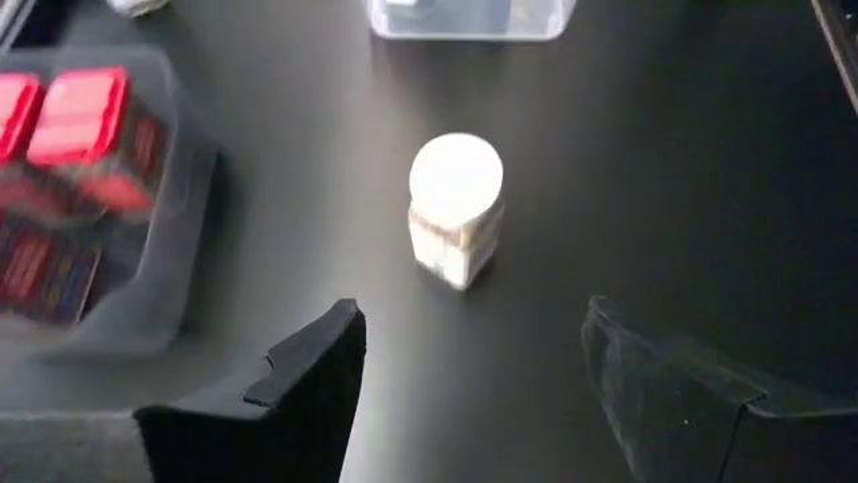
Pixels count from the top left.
Which side of the image would the white cap at (457, 168) move toward on its way to the red-topped spice jar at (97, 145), the left or the right? Answer: left
Does moving the gripper forward 30 cm result in the fingertips stopping short of the red-topped spice jar? Answer yes or no. Answer: no
